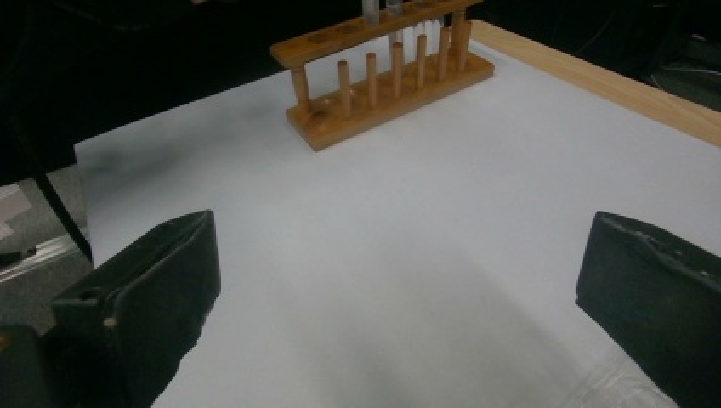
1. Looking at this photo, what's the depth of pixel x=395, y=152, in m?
0.355
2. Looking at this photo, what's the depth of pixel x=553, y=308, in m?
0.237
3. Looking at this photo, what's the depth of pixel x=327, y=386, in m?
0.214
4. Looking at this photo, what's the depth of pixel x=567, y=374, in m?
0.209
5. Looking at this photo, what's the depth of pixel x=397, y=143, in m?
0.364
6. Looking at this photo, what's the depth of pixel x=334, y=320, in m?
0.242
